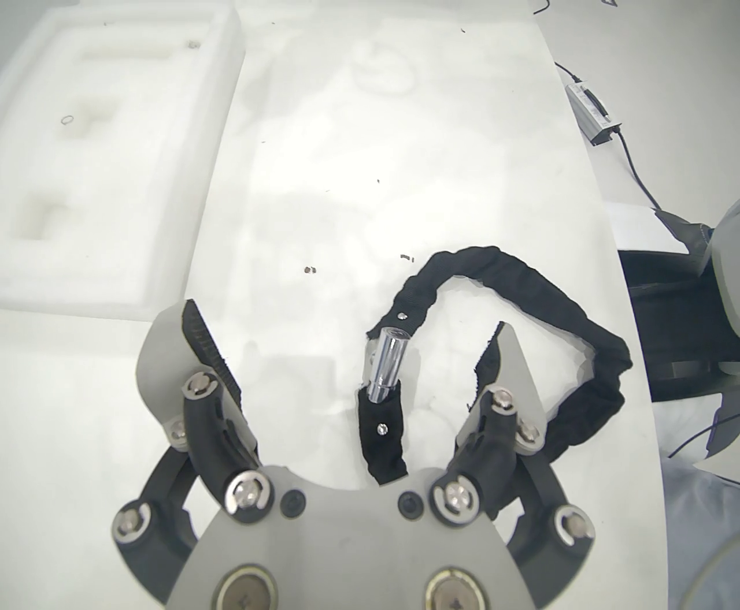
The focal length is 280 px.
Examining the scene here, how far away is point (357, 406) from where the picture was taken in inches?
7.91

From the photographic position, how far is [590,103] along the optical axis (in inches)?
42.06

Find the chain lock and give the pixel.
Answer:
(606, 346)

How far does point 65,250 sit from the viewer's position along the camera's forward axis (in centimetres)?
17.6

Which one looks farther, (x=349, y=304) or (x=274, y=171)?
(x=274, y=171)

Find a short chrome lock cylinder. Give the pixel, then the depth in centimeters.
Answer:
(387, 364), 17.2 centimeters

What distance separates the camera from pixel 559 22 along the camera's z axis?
129.6cm

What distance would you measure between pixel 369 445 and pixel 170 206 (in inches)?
8.58

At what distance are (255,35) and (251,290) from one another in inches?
11.71

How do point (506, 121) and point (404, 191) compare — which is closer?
point (404, 191)

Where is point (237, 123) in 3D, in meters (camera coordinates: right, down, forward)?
(-0.111, -0.178, 0.255)

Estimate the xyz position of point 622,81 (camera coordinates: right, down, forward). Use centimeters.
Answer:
(135.8, -115.8, 123.5)

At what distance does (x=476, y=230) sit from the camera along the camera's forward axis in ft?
0.81

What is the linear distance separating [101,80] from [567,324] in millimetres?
457

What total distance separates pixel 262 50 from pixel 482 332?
1.196 ft

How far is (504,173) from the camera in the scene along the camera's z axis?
0.26 metres

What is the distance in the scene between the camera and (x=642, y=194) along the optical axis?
106.6 centimetres

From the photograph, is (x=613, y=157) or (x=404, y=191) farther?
(x=613, y=157)

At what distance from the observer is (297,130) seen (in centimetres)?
25.8
